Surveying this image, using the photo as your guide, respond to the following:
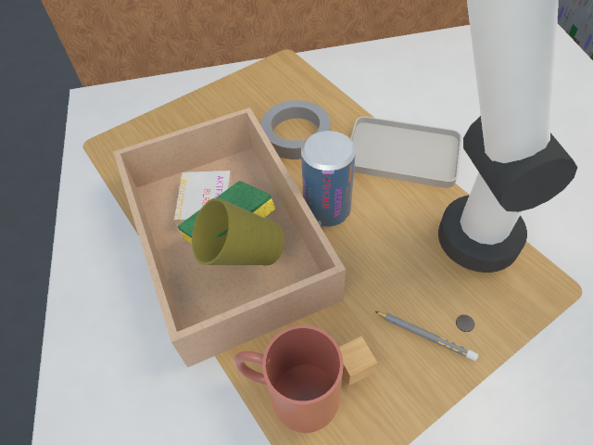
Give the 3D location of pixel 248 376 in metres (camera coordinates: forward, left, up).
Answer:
(0.512, 0.050, -0.163)

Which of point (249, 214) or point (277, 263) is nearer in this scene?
point (249, 214)

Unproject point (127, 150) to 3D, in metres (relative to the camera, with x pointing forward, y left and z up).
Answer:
(0.660, 0.230, 0.098)

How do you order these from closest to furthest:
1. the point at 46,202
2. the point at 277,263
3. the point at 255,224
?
the point at 255,224 < the point at 277,263 < the point at 46,202

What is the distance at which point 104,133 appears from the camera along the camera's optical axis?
79.2 centimetres

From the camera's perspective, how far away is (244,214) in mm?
534

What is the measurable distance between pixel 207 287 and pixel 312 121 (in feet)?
1.086

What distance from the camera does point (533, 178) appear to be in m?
0.474

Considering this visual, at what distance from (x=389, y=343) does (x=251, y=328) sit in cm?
16.1

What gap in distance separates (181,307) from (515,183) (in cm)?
40.4

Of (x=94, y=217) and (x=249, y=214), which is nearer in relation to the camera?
(x=249, y=214)

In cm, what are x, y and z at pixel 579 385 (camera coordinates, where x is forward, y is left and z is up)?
(52.8, -30.8, -17.7)

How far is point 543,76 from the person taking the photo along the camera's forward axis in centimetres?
38.6

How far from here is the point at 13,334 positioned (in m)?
1.480

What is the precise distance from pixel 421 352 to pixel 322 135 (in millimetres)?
281

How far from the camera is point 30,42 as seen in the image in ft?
7.874

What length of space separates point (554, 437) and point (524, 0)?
1.390 ft

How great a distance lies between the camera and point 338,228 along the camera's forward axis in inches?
26.04

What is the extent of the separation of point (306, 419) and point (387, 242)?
26.7 centimetres

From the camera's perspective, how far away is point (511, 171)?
1.552ft

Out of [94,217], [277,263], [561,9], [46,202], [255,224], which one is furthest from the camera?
[46,202]

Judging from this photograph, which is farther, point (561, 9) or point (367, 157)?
point (561, 9)

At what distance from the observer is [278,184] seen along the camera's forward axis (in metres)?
0.670
